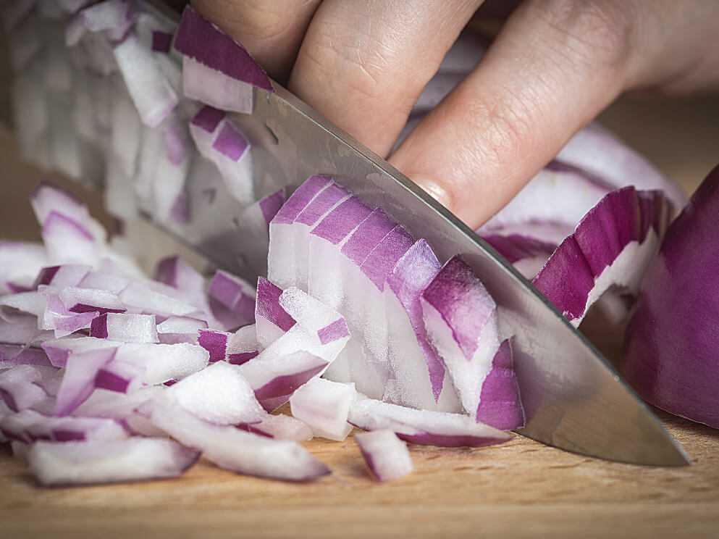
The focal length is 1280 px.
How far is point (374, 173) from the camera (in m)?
0.199
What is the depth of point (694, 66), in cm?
26.4
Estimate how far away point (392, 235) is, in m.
0.199
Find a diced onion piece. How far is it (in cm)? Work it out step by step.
Position in the image: (237, 446)
Edges: (151, 416), (326, 474)
Span in pixels = √((326 − 151)² + (474 − 416)²) = 184 px
Actual span ≈ 2.6 cm
Depth = focal length × actual span ÷ span in pixels = 1280 × 2.6 ÷ 184 = 18.1 cm
